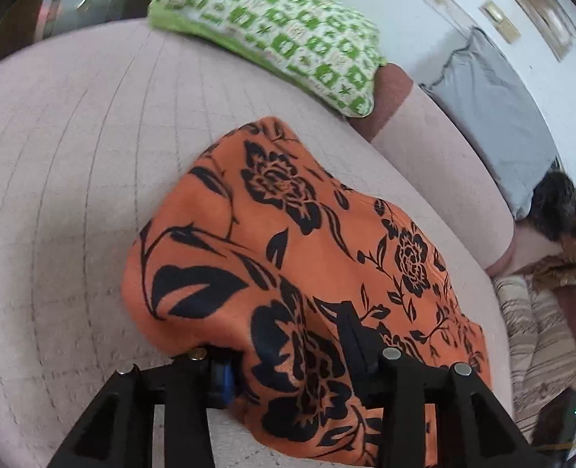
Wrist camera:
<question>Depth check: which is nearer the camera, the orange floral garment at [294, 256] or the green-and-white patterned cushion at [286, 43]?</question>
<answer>orange floral garment</answer>
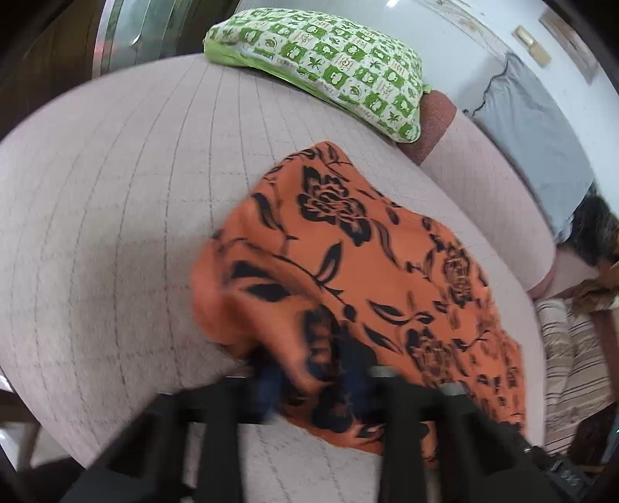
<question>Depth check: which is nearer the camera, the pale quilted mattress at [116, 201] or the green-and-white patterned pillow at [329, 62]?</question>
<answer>pale quilted mattress</answer>
